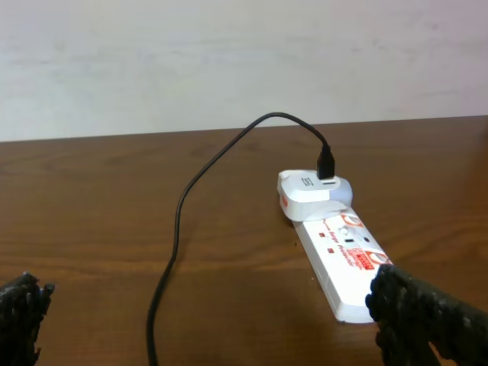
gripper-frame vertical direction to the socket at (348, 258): down
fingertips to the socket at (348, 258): 23.7 centimetres
